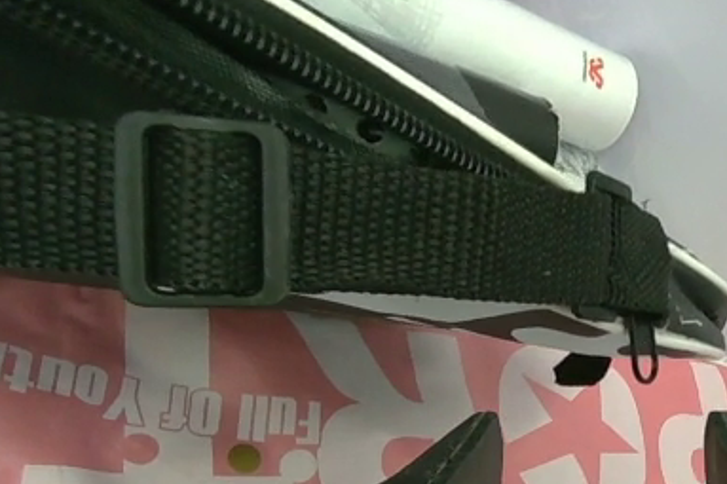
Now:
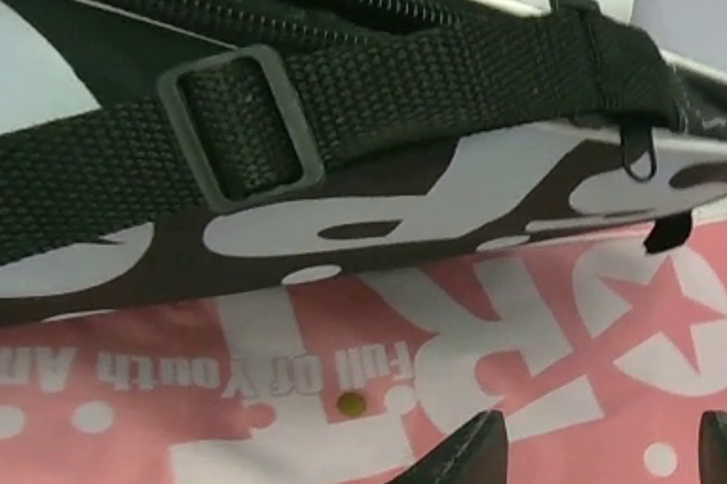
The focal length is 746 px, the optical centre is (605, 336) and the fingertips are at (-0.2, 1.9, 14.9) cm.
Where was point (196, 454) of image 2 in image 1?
[54, 480]
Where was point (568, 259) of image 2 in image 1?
[502, 352]
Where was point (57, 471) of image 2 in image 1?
out of view
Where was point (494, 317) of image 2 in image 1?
[416, 398]
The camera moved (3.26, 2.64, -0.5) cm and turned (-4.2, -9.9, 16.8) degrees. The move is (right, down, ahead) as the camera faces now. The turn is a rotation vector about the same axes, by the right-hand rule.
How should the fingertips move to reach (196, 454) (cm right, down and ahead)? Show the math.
Match in image 1: (54, 480)
Lens distortion: small
Without the rotation = (54, 480) rotated by (4.2, 9.9, -16.8) degrees = (286, 532)
Disparity in x = 286 - 196 = 90 px
Pixels from centre = 286 - 605 = -319 px
Depth = (focal length · move right - pixels from centre · move ahead) / disparity = (746 · 3.26 - (-319) · (-0.5)) / 90 = (2431.96 - 159.5) / 90 = 2272.46 / 90 = 25.2 cm
Right of the camera ≈ -14.0 cm
Down from the camera ≈ 4.0 cm
From the fingertips = (right, down, depth) - fingertips = (-14.0, 4.0, 25.2) - (-0.2, 1.9, 14.9) = (-13.8, 2.1, 10.3) cm
Between the fingers? no
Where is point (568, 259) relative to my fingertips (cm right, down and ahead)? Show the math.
Match in image 1: (502, 352)
Lens distortion: small
Without the rotation = (502, 352) rotated by (4.2, 9.9, -16.8) degrees = (631, 308)
Disparity in x = 631 - 568 = 63 px
Pixels from centre = 631 - 605 = 26 px
Depth = (focal length · move right - pixels from centre · move ahead) / disparity = (746 · 3.26 - 26 · (-0.5)) / 63 = (2431.96 - (-13)) / 63 = 2444.96 / 63 = 38.8 cm
Right of the camera = (x - centre x) · depth / focal length = (568 - 605) · 38.8 / 746 = -1.9 cm
Down from the camera = (y - centre y) · depth / focal length = (259 - 336) · 38.8 / 746 = -4.0 cm
From the fingertips = (right, down, depth) - fingertips = (-1.9, -4.0, 38.8) - (-0.2, 1.9, 14.9) = (-1.7, -5.9, 23.9) cm
Between the fingers? no
